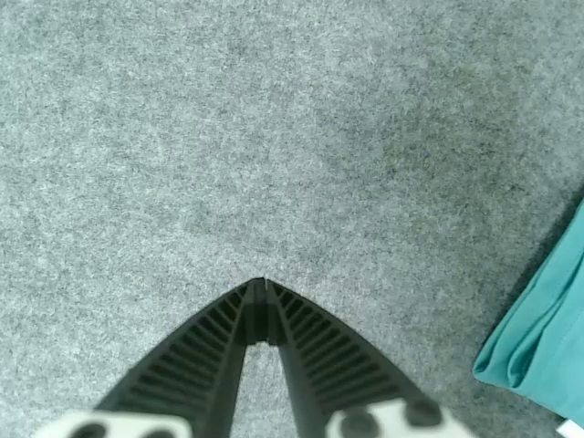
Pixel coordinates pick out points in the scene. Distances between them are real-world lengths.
How far off is the spot at pixel (253, 149) from the spot at pixel (48, 37)?
About 134 mm
How far off is the spot at pixel (503, 265) from the spot at pixel (25, 365)?
About 293 mm
How far off is the spot at pixel (393, 56) from the spot at pixel (15, 319)?
About 273 mm
